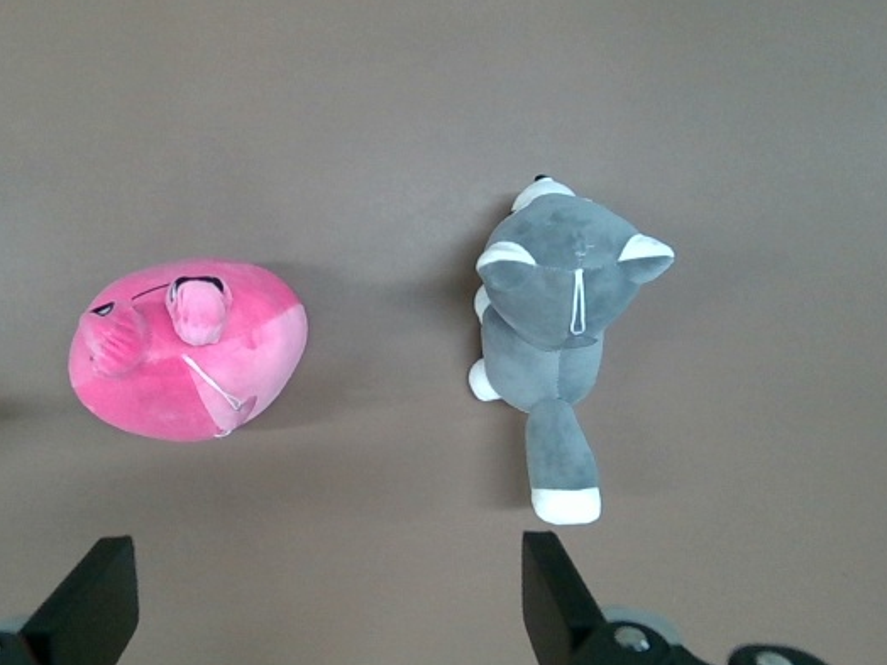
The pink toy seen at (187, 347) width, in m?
Around 0.177 m

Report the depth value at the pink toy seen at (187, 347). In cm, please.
Around 45.4 cm

